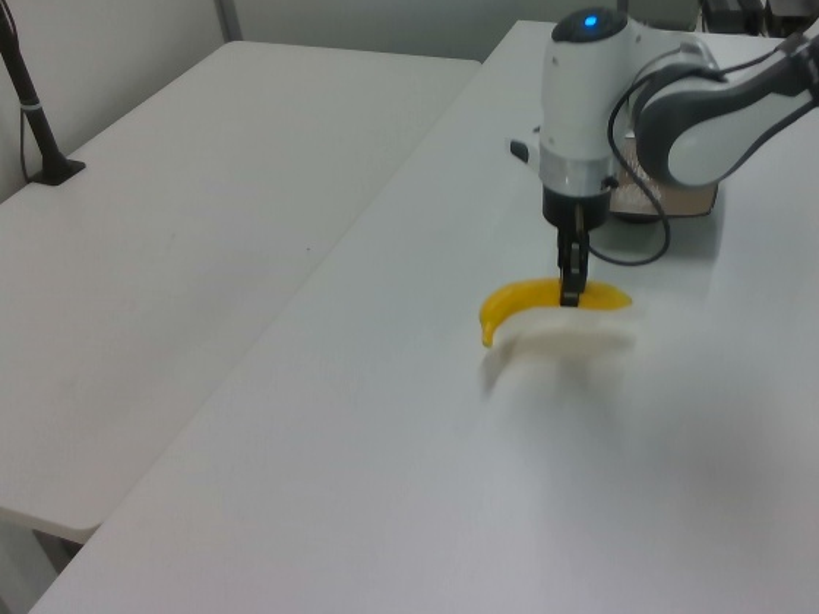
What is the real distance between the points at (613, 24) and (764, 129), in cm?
16.8
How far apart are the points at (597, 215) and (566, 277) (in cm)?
7.5
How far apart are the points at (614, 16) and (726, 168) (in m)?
0.176
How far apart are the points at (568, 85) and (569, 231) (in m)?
0.183
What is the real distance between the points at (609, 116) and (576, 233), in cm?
15.2
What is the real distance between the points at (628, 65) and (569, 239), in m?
0.211
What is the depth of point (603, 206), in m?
0.957
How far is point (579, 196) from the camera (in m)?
0.962
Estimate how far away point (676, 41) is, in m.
0.857
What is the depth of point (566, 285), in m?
0.998
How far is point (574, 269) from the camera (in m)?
0.969
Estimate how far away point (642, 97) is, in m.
0.840
